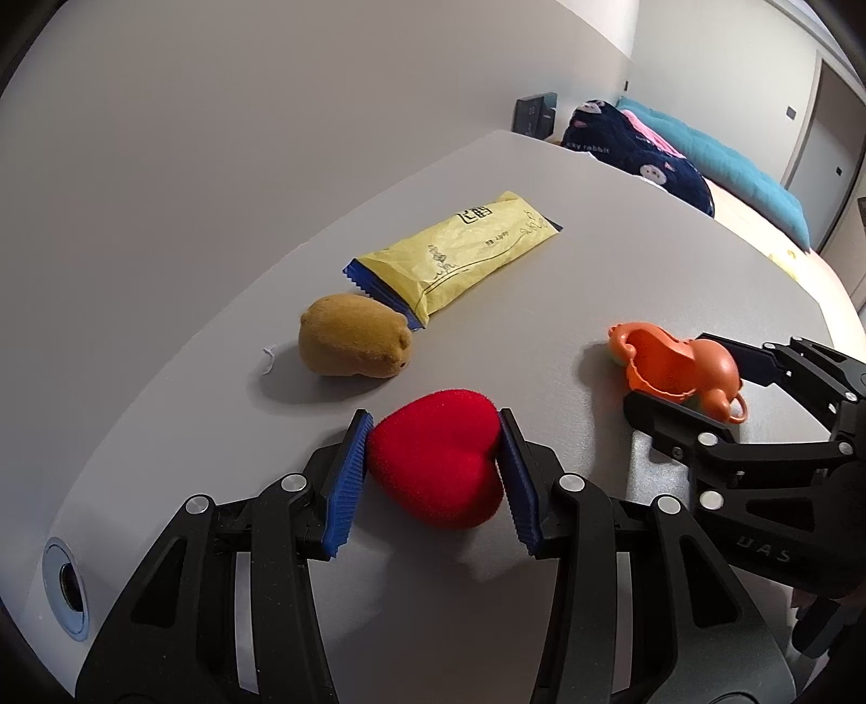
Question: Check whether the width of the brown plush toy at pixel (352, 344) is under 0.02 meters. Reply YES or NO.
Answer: NO

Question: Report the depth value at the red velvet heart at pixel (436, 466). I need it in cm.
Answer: 9.7 centimeters

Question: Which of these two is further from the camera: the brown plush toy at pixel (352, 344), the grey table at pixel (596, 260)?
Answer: the grey table

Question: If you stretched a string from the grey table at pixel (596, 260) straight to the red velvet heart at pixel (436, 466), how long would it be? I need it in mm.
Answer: 175 millimeters

